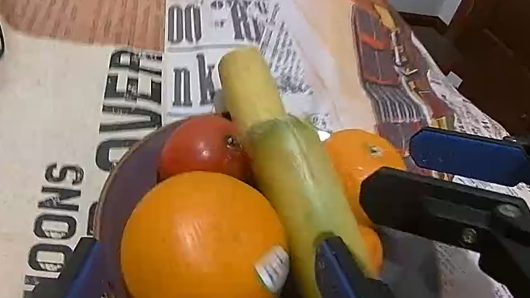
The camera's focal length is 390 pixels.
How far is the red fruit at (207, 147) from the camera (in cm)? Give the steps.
Real size ≈ 3.9 cm
Opposite edges: (163, 146), (242, 148)
Size in pixels = sqrt((242 - 163)^2 + (148 - 146)^2) = 79 px
Distance from the camera = focal length * real size / size in pixels = 390 * 3.9 / 79 = 19.3 cm
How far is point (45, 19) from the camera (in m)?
0.291
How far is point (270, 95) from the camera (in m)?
0.232
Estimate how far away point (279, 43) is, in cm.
33.1
